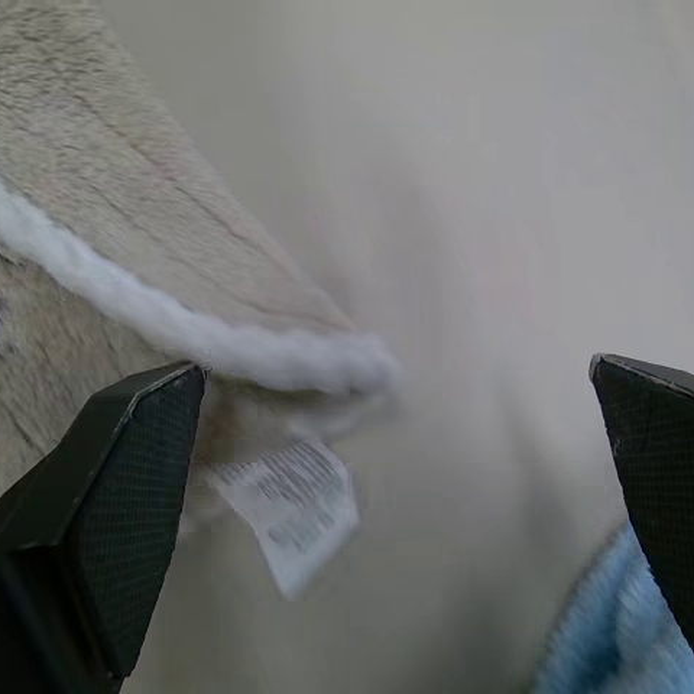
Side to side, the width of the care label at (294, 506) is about three centimetres.
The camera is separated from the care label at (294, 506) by thirteen centimetres.
